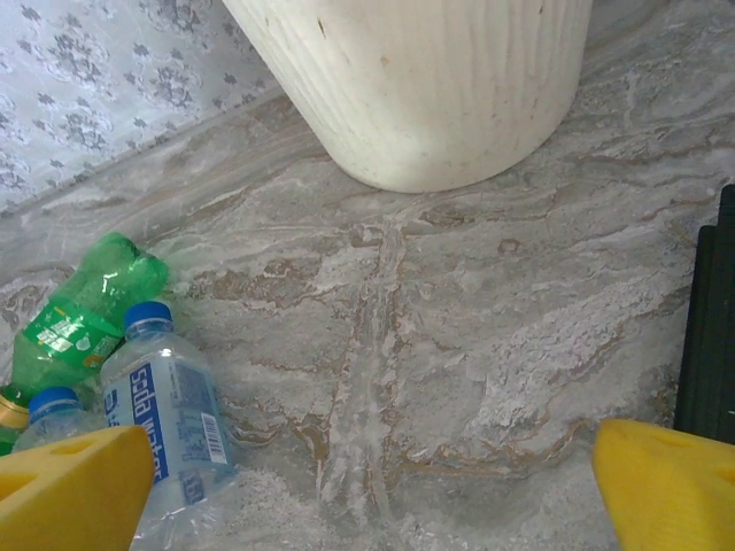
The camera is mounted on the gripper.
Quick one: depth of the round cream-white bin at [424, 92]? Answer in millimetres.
About 250 mm.
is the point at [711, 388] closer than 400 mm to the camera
Yep
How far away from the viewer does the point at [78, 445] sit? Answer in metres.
0.081 m, roughly.
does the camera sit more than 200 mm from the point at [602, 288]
Yep
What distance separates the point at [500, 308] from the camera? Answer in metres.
The depth is 0.282 m.
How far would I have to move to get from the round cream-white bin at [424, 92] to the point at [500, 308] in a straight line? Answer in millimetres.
My estimate is 137 mm.
